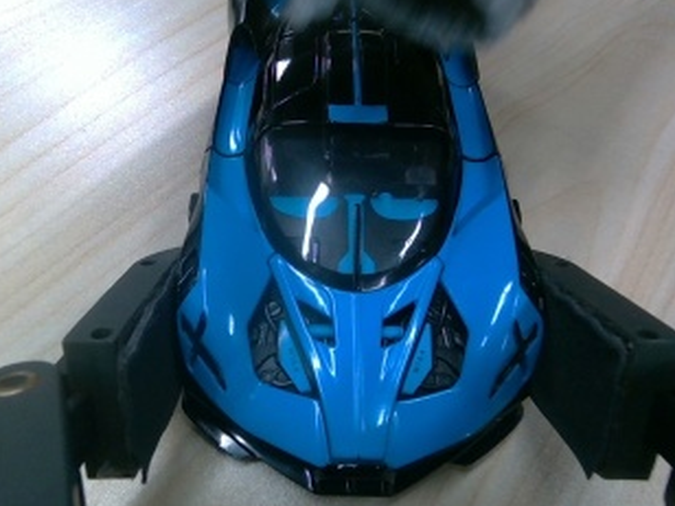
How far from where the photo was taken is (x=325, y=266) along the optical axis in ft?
0.257

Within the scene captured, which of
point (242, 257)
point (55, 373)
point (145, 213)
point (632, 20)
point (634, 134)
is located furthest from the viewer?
point (632, 20)

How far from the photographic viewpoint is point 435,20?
98 mm

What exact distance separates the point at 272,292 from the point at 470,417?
0.120 ft

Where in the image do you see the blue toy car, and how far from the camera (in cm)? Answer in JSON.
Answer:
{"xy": [362, 272], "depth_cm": 7.8}

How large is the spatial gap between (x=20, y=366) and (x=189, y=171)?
79mm

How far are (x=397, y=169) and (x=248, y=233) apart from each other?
0.028 meters

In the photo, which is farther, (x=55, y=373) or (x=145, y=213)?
(x=145, y=213)

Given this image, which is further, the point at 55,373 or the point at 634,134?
the point at 634,134

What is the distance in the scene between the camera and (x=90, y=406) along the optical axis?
6.1 cm

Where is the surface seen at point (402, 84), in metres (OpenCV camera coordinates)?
(0.012, -0.032, 0.090)

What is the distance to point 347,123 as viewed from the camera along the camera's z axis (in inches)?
3.36

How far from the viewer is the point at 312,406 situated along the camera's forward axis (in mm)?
73

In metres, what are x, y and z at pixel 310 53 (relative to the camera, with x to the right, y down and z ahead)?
(-0.005, -0.039, 0.092)

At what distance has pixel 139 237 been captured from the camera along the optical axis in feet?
0.383

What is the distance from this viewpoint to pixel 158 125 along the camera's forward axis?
13.6 centimetres

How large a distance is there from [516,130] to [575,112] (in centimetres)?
2.1

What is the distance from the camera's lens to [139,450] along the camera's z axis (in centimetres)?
6.6
